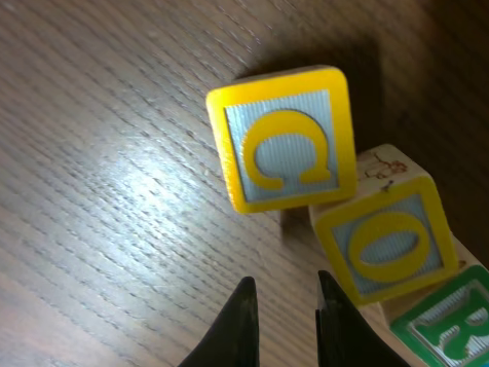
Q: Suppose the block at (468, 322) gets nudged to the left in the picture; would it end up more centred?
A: Yes
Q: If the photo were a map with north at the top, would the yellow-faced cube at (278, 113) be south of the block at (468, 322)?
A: No
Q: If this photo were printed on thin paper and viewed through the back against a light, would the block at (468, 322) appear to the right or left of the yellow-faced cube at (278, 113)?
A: Left
